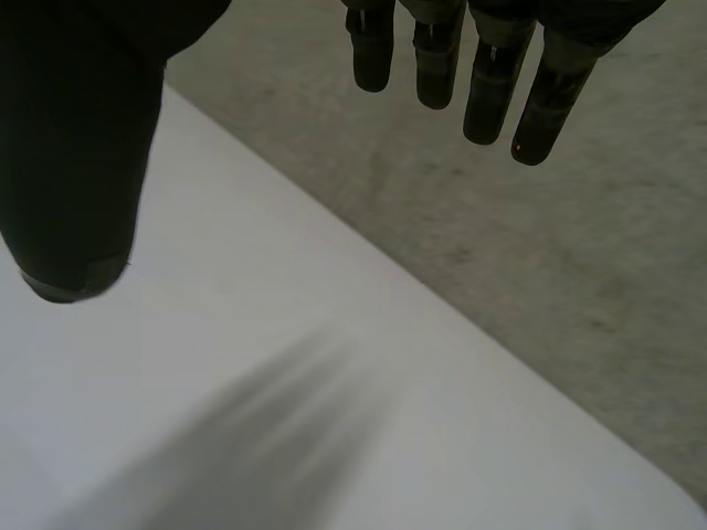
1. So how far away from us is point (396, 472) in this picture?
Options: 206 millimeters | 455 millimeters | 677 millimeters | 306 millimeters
306 millimeters
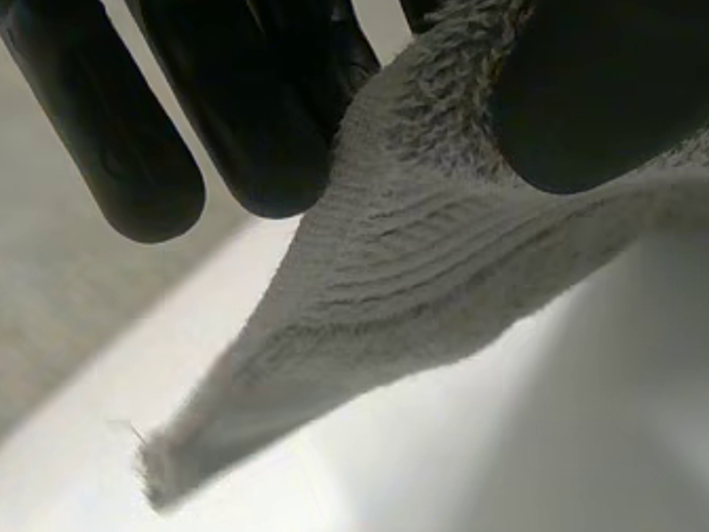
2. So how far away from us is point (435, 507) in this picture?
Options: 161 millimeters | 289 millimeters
289 millimeters
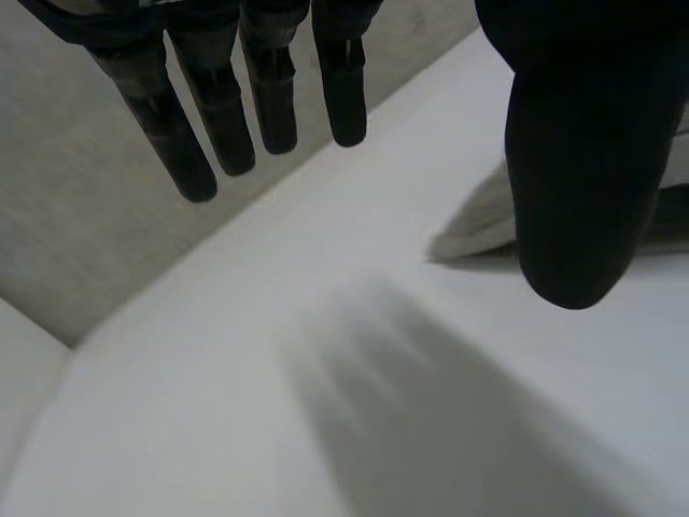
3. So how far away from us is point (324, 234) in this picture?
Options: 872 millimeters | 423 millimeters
423 millimeters
